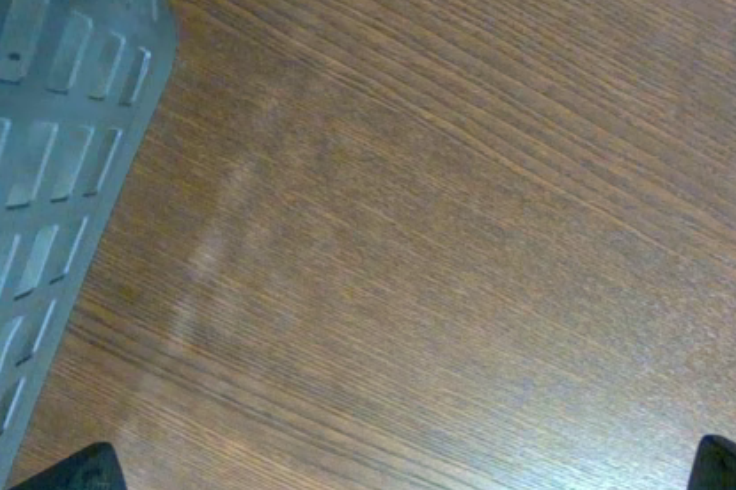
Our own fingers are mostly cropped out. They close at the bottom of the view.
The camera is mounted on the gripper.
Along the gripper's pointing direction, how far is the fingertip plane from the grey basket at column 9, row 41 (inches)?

Around 3.0 in to go.

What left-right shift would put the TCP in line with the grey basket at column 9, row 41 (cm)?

Something like 9.6 cm left.

